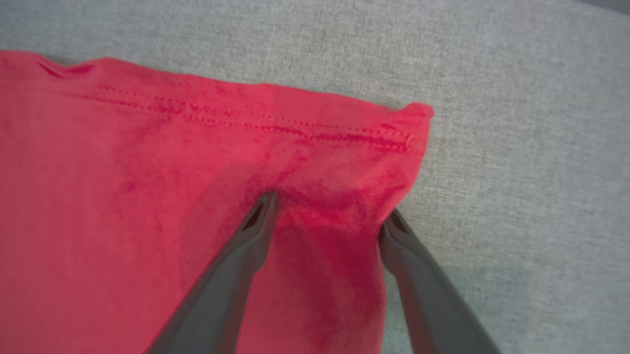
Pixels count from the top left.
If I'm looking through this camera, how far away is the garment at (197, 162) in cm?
9.7 cm
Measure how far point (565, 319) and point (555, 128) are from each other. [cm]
7.8 cm
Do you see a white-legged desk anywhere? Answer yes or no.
no
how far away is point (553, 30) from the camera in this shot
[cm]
9.0 cm
